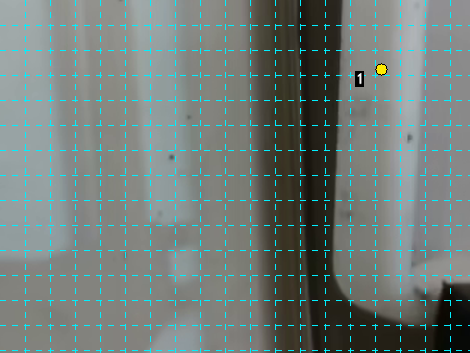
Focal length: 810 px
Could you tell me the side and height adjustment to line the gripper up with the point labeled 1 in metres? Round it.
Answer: Right: 0.03 m / up: 0.04 m
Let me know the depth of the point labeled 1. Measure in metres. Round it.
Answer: Approximately 0.12 m
